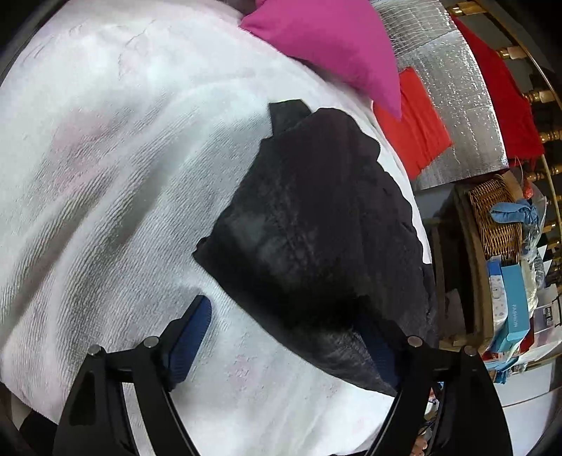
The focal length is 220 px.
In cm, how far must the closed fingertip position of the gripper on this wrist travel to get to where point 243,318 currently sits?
3.1

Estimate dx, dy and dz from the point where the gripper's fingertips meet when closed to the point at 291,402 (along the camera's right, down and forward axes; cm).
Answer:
(1.0, 10.6, 1.7)

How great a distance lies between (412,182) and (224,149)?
116.9cm

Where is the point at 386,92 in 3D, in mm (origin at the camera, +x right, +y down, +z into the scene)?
(238, -332, 354)

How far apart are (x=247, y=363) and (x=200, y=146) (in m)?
0.157

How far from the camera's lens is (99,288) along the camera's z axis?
8.0 centimetres

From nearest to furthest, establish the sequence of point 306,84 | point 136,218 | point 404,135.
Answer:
point 136,218 → point 306,84 → point 404,135

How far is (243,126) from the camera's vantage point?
0.559ft

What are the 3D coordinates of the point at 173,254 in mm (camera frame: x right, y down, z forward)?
(-62, 8, 114)

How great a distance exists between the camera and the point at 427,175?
91.8 centimetres

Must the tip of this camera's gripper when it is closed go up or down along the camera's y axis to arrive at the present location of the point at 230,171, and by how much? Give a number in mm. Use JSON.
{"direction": "up", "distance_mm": 87}

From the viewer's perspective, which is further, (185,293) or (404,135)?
(404,135)

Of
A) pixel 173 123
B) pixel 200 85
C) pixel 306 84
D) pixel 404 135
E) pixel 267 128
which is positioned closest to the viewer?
pixel 173 123

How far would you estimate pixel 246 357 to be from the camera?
132 mm

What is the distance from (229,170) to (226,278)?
0.081m

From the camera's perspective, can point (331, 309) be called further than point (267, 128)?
No

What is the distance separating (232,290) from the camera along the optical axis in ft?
0.416

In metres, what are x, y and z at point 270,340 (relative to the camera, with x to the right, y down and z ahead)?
(-0.008, 0.074, 0.148)

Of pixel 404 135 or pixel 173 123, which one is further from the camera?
pixel 404 135

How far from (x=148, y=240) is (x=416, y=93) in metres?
1.040

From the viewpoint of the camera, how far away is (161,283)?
10.6 cm

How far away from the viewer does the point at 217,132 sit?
0.490 feet

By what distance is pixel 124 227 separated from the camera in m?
0.095

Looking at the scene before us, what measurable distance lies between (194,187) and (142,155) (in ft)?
0.139

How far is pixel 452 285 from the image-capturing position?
84.3cm

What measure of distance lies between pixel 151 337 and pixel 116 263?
4.8 cm

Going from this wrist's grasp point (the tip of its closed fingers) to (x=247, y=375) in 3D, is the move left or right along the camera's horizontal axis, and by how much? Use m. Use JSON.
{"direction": "left", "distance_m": 0.023}
